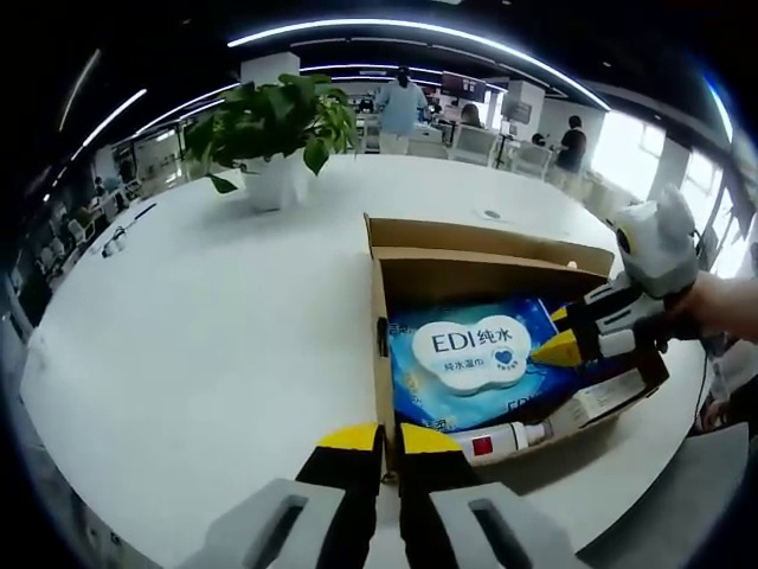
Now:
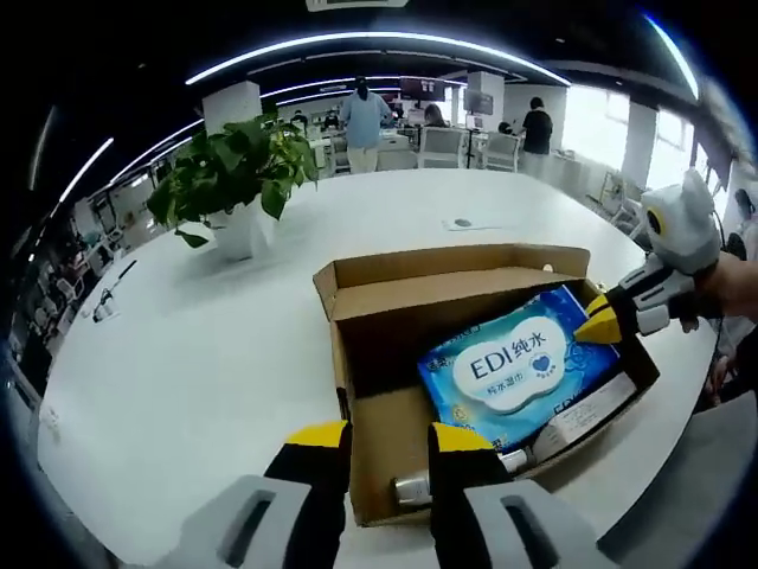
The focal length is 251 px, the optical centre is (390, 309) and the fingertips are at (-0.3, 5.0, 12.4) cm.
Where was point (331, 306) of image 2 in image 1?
[373, 250]
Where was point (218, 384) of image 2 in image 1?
[229, 324]
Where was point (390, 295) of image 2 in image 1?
[431, 253]
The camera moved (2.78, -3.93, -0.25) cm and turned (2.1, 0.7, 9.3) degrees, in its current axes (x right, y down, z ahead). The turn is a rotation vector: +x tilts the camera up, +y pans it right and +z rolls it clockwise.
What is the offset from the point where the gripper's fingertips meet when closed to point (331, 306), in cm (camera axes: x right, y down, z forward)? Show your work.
Match in image 1: (373, 250)
Lens distortion: small
Corrected for the turn = (373, 250) rotated by (-2.1, -0.7, -9.3) degrees = (362, 263)
Parallax in y = 263 - 306 = -43 px
Pixels from centre = 263 - 309 = -46 px
Depth = (focal length * move down - pixels from centre * move ahead) / parallax = (251 * (-3.93) - (-46) * (-0.25)) / (-43) = (-986.43 - 11.5) / (-43) = -997.93 / (-43) = 23.2 cm
Right of the camera = (x - centre x) * depth / focal length = (331 - 390) * 23.2 / 251 = -5.5 cm
Down from the camera = (y - centre y) * depth / focal length = (306 - 309) * 23.2 / 251 = -0.3 cm
Offset = (right, down, depth) - fingertips = (-5.5, -0.3, 23.2) - (-0.3, 5.0, 12.4) = (-5.2, -5.3, 10.8) cm
Is that point where the fingertips would close? no
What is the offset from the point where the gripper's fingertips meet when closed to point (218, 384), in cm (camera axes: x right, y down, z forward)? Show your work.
Match in image 1: (229, 324)
Lens distortion: too large to triangulate
Estimated depth ~ 25.1 cm
Right of the camera ~ -21.7 cm
Down from the camera ~ 9.5 cm
Offset = (right, down, depth) - fingertips = (-21.7, 9.5, 25.1) - (-0.3, 5.0, 12.4) = (-21.4, 4.5, 12.7) cm
Is that point where the fingertips would close? no
